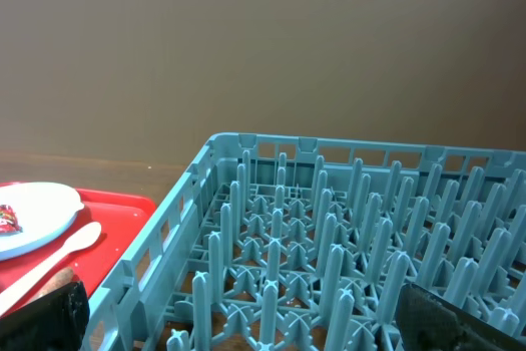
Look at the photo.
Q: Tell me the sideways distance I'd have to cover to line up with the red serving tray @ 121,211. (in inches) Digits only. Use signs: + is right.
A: -7.2
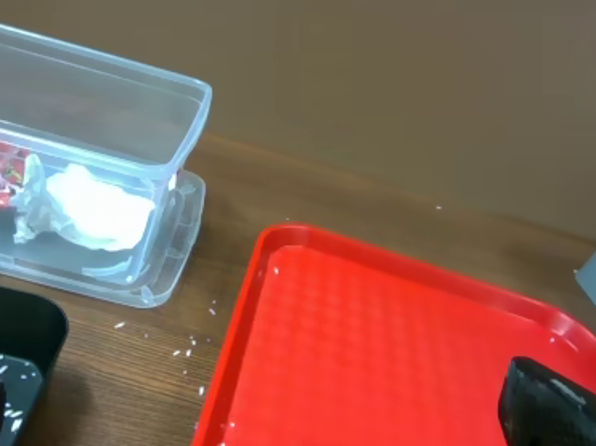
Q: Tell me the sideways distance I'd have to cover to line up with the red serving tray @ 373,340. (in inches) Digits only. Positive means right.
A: +3.5
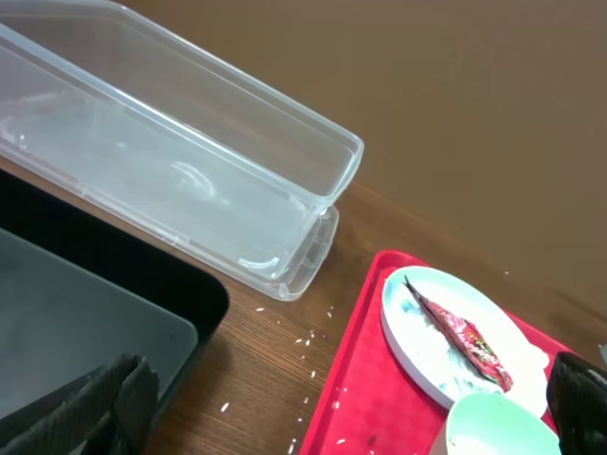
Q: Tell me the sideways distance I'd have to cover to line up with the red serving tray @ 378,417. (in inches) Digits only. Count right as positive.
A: +0.8
